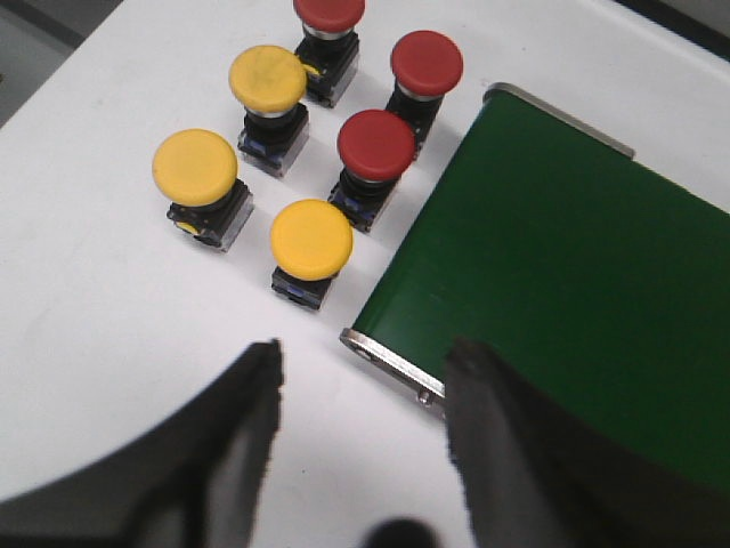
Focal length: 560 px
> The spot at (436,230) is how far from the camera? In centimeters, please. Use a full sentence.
From where the picture was taken, the spot at (436,230) is about 26.5 cm away.
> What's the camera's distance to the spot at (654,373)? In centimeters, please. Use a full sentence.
From the lens, the spot at (654,373) is about 25.5 cm away.
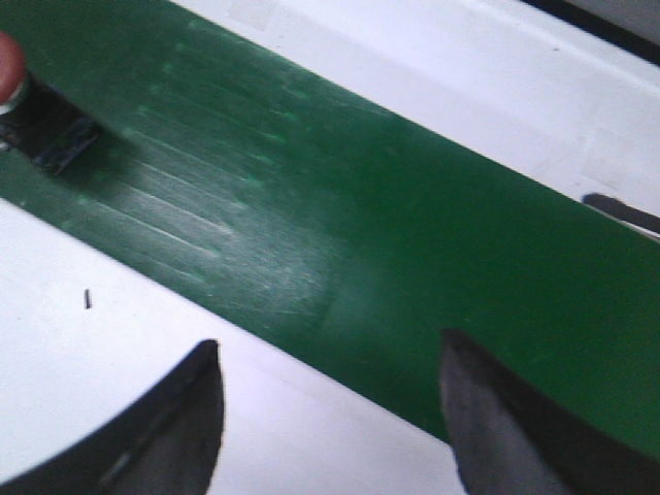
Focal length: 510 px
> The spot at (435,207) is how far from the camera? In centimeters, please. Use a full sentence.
From where the picture was taken, the spot at (435,207) is about 27.8 cm away.
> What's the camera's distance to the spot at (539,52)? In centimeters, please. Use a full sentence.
From the lens, the spot at (539,52) is about 38.2 cm away.
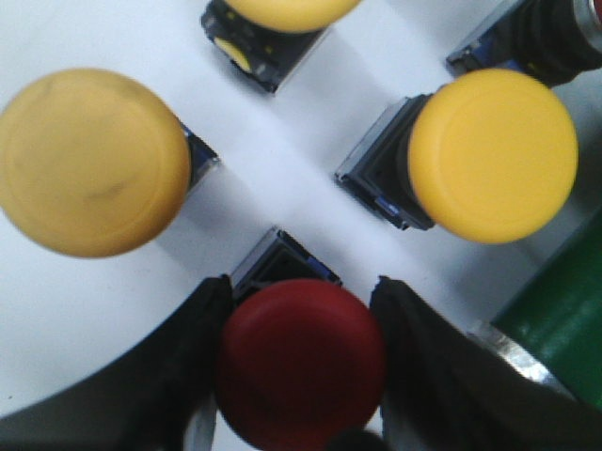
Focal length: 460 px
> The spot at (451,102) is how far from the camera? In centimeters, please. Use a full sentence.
From where the picture was taken, the spot at (451,102) is about 9.9 cm away.
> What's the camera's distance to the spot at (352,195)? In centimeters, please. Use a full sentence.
From the lens, the spot at (352,195) is about 17.4 cm away.
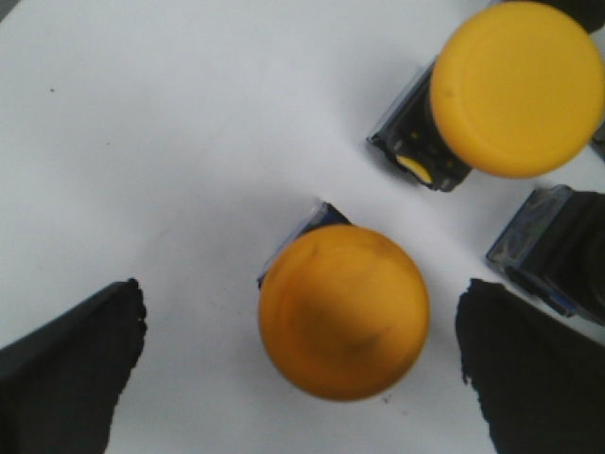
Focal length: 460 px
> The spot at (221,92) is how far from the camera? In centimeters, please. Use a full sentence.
From where the picture was taken, the spot at (221,92) is about 17.2 cm away.
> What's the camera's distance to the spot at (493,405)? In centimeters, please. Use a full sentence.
From the lens, the spot at (493,405) is about 9.2 cm away.
